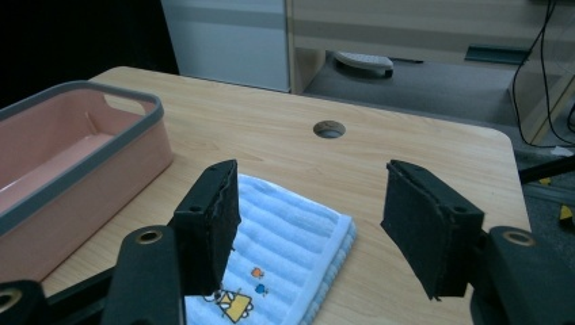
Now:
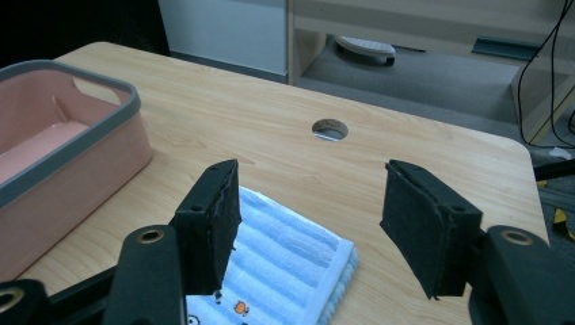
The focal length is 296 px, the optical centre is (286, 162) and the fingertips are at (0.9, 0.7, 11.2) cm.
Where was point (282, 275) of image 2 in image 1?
[291, 246]
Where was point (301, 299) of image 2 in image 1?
[308, 263]
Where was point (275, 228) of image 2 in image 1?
[284, 208]
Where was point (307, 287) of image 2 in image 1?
[312, 254]
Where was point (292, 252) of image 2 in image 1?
[298, 227]
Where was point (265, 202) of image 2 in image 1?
[273, 188]
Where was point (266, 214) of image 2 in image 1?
[275, 198]
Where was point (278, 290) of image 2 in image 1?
[288, 258]
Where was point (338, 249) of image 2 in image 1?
[338, 223]
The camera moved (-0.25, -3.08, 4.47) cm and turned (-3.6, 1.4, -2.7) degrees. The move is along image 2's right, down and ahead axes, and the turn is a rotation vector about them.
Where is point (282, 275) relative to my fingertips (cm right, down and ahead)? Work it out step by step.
Match in image 1: (291, 246)
Lens distortion: small
Without the rotation = (291, 246) rotated by (3.6, -1.4, 2.7) degrees = (280, 226)
Shift in y = 226 − 275 = -49 px
Pixels from centre = 226 − 162 = 64 px
Depth = (focal length × move down − pixels from centre × move ahead) / shift = (296 × (-3.08) − 64 × 4.47) / (-49) = (-911.68 − 286.08) / (-49) = -1197.76 / (-49) = 24.4 cm
Right of the camera = (x − centre x) × depth / focal length = (282 − 286) × 24.4 / 296 = -0.3 cm
Down from the camera = (y − centre y) × depth / focal length = (275 − 162) × 24.4 / 296 = 9.3 cm
From the fingertips = (right, down, depth) − fingertips = (-0.3, 9.3, 24.4) − (0.9, 0.7, 11.2) = (-1.2, 8.6, 13.2) cm
Between the fingers? no
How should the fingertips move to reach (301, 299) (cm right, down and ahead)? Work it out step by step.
Match in image 1: (308, 263)
Lens distortion: small
Without the rotation = (308, 263) rotated by (3.6, -1.4, 2.7) degrees = (296, 243)
Shift in y = 243 − 299 = -56 px
Pixels from centre = 243 − 162 = 81 px
Depth = (focal length × move down − pixels from centre × move ahead) / shift = (296 × (-3.08) − 81 × 4.47) / (-56) = (-911.68 − 362.07) / (-56) = -1273.75 / (-56) = 22.7 cm
Right of the camera = (x − centre x) × depth / focal length = (301 − 286) × 22.7 / 296 = 1.2 cm
Down from the camera = (y − centre y) × depth / focal length = (299 − 162) × 22.7 / 296 = 10.5 cm
From the fingertips = (right, down, depth) − fingertips = (1.2, 10.5, 22.7) − (0.9, 0.7, 11.2) = (0.3, 9.8, 11.5) cm
Between the fingers? no
